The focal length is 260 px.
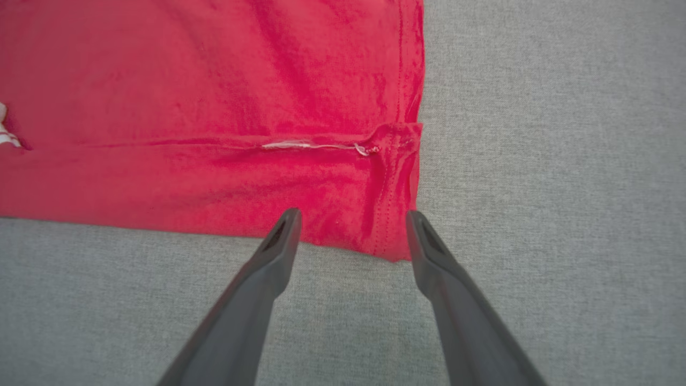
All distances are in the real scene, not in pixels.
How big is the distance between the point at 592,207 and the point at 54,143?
35.5cm

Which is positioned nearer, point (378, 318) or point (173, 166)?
point (378, 318)

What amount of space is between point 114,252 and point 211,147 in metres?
0.093

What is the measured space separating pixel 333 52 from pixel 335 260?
0.136 metres

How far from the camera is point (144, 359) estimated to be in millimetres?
153

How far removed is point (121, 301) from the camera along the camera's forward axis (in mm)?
160

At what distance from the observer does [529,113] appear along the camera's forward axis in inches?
6.29

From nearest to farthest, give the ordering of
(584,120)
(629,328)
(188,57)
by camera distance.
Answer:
(629,328), (584,120), (188,57)

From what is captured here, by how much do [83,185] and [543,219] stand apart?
0.288m

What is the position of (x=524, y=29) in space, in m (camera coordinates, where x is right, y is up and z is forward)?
(0.129, 0.115, 0.178)

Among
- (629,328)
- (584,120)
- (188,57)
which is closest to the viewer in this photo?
(629,328)

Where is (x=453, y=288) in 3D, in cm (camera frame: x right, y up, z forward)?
(3.1, -2.6, 7.1)

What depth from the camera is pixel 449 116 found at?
0.163 metres

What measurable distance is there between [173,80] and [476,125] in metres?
0.209

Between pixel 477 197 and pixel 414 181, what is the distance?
3.8cm

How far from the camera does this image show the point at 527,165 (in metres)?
0.151

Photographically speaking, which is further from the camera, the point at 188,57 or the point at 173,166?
the point at 188,57

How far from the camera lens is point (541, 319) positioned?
13.3cm

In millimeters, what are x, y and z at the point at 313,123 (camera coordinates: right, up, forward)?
(-17, 44, 165)

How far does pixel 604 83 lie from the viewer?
163mm

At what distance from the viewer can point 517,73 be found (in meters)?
0.168

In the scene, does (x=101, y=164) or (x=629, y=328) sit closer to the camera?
(x=629, y=328)

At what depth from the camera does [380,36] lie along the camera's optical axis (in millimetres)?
177
